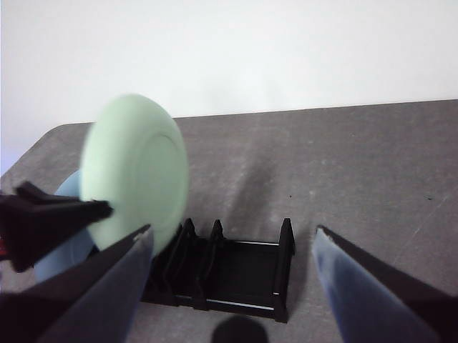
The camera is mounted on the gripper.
- axial distance tip to the green plate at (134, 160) (centimeters): 20.9
- lateral correction for the green plate: left
